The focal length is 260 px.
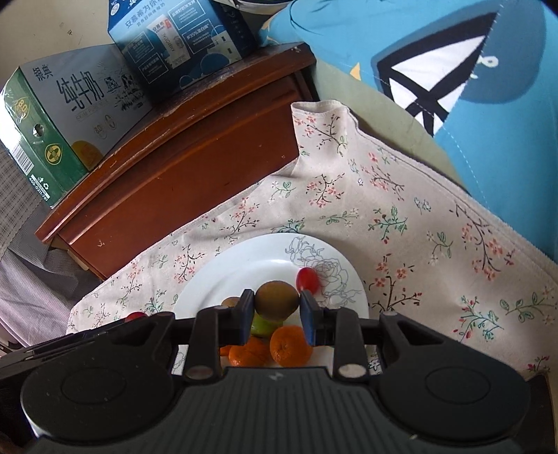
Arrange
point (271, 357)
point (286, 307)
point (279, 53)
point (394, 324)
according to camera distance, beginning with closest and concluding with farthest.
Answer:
point (394, 324) → point (286, 307) → point (271, 357) → point (279, 53)

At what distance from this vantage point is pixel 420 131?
142 millimetres

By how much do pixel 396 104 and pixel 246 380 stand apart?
18.5 centimetres

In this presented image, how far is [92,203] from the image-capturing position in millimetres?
307

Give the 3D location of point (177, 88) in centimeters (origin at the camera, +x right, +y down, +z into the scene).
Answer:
(-20.3, -30.4, 45.4)

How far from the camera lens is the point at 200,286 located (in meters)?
0.28

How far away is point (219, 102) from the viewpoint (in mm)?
265

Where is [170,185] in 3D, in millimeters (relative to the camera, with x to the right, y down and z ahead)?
(-143, -68, 331)

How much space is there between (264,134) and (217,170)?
78 mm

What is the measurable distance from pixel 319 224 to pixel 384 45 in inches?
7.37

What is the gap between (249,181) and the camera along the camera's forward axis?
361 millimetres

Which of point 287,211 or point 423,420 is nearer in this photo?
point 423,420

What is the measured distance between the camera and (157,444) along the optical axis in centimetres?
3.3

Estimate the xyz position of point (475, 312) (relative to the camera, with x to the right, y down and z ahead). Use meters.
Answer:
(0.152, 0.059, 0.148)

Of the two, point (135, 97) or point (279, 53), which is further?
point (135, 97)

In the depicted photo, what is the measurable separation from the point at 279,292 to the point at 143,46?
0.55 meters

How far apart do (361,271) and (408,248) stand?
0.05 meters

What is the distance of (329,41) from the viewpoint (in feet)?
0.60

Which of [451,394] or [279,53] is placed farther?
[279,53]

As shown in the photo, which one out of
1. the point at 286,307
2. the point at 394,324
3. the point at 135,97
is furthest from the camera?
the point at 135,97

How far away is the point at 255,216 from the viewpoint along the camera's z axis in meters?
0.34

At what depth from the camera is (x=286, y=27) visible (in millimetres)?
258

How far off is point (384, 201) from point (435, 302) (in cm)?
11.7
